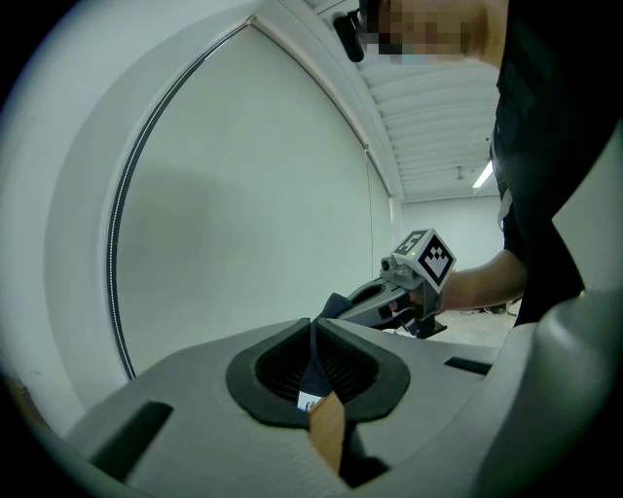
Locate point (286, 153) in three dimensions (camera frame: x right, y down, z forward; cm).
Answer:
(-11.8, -41.6, 60.4)

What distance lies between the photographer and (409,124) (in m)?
1.488

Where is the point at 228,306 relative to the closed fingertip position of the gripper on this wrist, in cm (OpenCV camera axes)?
(-24.5, 12.4, 25.3)

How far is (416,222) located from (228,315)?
3.929 m

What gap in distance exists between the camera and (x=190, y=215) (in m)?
0.312

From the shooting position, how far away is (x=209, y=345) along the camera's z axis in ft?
0.192

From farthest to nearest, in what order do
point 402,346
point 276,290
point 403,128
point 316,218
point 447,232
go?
point 447,232
point 403,128
point 316,218
point 276,290
point 402,346

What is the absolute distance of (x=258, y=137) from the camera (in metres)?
0.492

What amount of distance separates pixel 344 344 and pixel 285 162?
2.237 feet

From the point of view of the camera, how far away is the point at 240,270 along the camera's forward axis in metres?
0.410

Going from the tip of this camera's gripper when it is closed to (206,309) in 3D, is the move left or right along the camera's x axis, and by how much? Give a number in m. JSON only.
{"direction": "left", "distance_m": 0.284}

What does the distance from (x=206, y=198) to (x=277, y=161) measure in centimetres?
34.0

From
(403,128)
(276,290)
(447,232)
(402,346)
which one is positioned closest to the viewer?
(402,346)

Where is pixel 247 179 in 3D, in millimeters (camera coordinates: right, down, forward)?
(-220, -221, 454)

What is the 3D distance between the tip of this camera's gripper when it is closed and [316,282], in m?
0.586

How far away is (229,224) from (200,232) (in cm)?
8.9

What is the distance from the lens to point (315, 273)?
26.82 inches

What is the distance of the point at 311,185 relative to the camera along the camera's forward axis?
72.0cm

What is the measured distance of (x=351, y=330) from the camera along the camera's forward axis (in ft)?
0.280

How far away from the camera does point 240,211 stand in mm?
430

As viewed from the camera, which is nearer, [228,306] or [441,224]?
[228,306]

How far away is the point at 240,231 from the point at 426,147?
291.9 centimetres

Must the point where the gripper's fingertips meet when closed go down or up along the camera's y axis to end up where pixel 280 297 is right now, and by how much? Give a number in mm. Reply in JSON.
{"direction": "down", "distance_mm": 139}

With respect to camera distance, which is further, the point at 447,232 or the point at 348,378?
the point at 447,232

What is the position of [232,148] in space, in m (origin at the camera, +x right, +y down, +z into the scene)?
(-0.272, -0.326, 0.410)

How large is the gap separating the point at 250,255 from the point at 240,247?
0.040 meters
